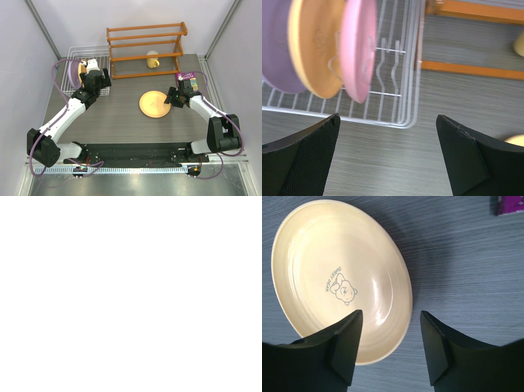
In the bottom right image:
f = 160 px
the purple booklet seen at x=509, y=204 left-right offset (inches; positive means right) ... +3.3
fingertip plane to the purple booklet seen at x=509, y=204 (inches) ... 1.5
